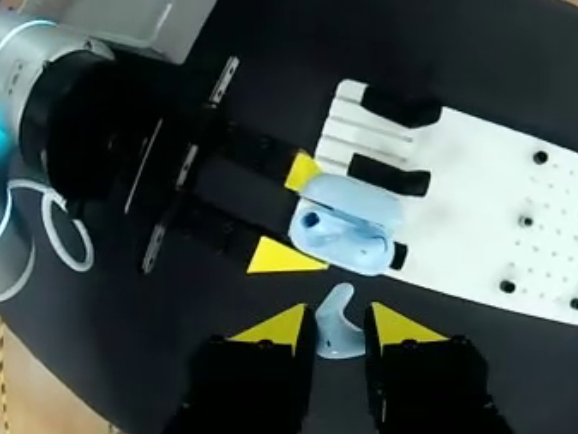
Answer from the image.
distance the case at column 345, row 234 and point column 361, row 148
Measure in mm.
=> 165 mm
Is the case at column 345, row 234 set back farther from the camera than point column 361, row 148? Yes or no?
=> No
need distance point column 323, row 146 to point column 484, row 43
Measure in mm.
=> 195 mm
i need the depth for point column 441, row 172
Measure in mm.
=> 292 mm
